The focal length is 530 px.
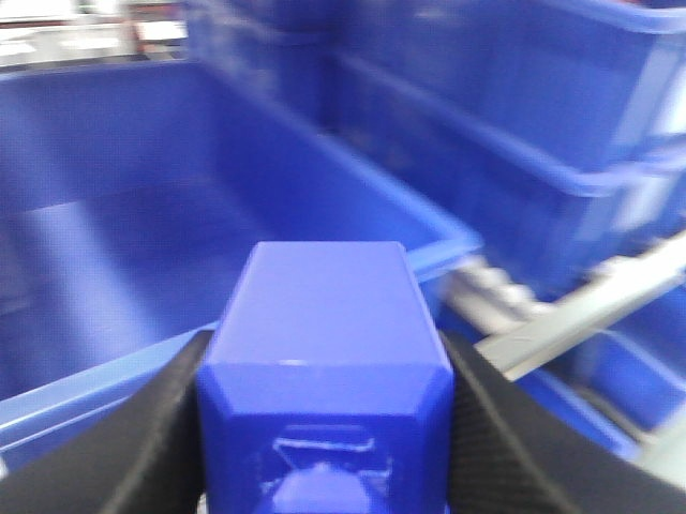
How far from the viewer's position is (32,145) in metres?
0.619

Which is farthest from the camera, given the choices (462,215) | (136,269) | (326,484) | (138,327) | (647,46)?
(462,215)

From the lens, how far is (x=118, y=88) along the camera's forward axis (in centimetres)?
63.9

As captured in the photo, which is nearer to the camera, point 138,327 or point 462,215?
point 138,327

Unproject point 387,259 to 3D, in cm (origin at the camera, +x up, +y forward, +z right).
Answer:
(-0.6, 12.6, 1.4)

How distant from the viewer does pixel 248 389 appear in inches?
3.25

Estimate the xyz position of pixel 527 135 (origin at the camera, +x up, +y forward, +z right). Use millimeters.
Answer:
(101, 548, 205)

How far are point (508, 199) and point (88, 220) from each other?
490 millimetres

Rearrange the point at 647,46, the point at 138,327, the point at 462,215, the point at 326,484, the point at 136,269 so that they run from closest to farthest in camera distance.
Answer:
the point at 326,484
the point at 647,46
the point at 138,327
the point at 136,269
the point at 462,215

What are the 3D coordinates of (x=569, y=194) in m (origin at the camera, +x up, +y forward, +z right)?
(0.037, 0.514, 0.232)

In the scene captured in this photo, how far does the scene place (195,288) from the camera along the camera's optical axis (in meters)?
0.559

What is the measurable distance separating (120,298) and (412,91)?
1.358 ft

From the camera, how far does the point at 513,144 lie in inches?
21.89

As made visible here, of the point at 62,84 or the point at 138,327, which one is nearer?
the point at 138,327

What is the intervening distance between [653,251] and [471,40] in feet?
1.195

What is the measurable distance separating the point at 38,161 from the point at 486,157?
519 millimetres

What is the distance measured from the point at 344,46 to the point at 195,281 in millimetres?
420

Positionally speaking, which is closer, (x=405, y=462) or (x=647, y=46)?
(x=405, y=462)

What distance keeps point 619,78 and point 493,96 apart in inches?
5.06

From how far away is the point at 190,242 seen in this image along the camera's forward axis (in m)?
0.616

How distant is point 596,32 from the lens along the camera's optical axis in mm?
456

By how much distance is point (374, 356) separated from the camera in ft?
0.290

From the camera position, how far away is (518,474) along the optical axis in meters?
0.065
